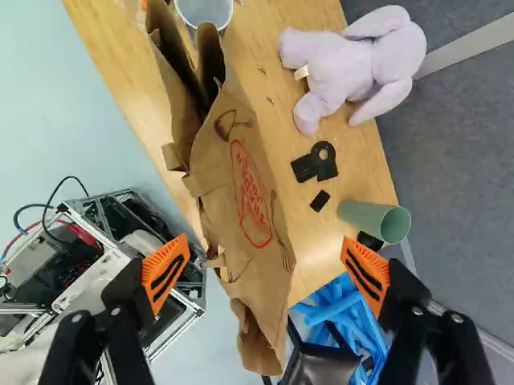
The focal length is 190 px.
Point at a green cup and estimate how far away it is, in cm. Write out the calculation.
Location: (361, 216)
Edges: (371, 234), (375, 204)
Size in the image = √((375 - 371)² + (234 - 204)²) = 30 px
Physical size ≈ 7.2 cm
Depth = focal length × physical size / size in the image = 190 × 7.2 / 30 = 45.6 cm
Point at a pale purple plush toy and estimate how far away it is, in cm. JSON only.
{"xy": [365, 64], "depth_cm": 39.3}
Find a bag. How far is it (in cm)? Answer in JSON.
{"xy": [222, 154], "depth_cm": 22.8}
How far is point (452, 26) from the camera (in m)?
0.350
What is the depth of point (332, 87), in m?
0.403
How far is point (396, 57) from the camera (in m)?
0.370
